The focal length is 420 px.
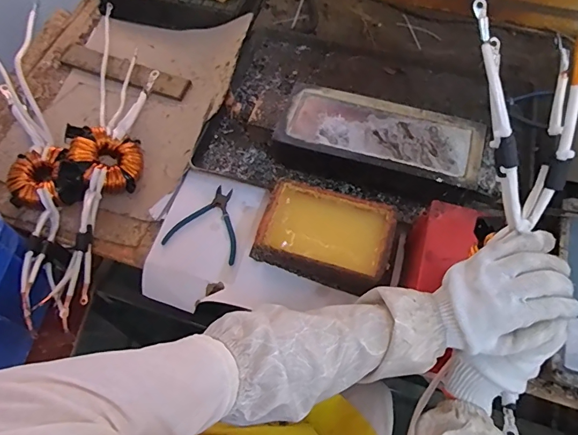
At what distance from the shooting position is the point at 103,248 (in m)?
0.749

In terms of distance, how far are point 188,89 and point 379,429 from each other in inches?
29.21

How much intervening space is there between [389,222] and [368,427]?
313 mm

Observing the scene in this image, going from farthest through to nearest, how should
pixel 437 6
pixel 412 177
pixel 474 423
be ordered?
1. pixel 437 6
2. pixel 412 177
3. pixel 474 423

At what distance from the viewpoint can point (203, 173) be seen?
77.1 cm

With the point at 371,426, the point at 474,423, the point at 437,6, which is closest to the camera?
the point at 474,423

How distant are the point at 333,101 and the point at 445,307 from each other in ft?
1.460

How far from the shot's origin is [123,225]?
30.11 inches

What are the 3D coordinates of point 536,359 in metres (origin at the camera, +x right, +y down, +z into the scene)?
(0.252, 0.144, 0.422)

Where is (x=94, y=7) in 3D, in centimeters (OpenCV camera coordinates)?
(-46.3, -50.1, 103.6)

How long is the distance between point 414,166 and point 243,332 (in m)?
0.428

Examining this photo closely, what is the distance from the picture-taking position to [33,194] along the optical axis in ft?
2.452

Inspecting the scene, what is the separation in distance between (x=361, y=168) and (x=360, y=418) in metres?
0.405

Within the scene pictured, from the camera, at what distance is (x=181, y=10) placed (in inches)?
37.65

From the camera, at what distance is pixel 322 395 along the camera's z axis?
16.66 inches

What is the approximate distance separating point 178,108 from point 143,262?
0.352 meters

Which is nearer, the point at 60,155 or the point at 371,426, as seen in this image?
the point at 371,426

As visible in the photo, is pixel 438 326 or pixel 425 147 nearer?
pixel 438 326

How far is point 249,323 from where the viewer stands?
0.395 meters

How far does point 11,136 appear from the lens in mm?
861

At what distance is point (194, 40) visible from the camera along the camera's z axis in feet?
3.205

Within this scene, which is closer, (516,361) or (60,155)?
(516,361)

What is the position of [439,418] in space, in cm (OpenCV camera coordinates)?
(16.0, 21.2, 43.9)
